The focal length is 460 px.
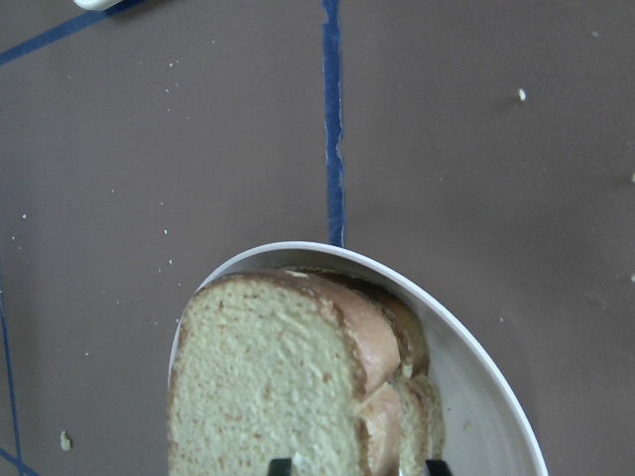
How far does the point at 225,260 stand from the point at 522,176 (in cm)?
16.5

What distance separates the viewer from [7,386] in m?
0.47

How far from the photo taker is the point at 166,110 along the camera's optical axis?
281 mm

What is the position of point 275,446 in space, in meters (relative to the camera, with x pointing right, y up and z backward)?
(-0.017, -0.080, -0.174)

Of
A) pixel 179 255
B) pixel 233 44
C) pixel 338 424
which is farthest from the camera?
pixel 179 255

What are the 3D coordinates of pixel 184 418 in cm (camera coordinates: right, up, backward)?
(-6.2, -8.4, -21.0)

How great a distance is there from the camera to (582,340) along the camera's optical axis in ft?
0.54

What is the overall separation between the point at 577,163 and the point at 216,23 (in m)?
0.19

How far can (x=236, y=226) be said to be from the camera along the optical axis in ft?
0.85

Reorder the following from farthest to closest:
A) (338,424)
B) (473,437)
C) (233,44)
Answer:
(233,44) → (473,437) → (338,424)

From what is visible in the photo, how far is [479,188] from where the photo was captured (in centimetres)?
18.0

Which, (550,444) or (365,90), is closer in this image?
(550,444)

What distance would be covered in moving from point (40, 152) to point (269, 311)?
30.6cm

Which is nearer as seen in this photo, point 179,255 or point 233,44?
point 233,44

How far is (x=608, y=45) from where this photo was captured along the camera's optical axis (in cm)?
15.1

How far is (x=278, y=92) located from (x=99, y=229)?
19.0 centimetres

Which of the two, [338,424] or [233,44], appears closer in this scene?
[338,424]

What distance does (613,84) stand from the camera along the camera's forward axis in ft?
0.50

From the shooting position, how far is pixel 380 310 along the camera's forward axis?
18.0 centimetres

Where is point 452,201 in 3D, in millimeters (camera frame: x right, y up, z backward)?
(55, 14, -187)

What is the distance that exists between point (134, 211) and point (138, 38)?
0.11 metres

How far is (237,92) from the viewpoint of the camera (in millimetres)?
247

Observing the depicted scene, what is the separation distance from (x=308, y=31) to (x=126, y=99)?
0.15m
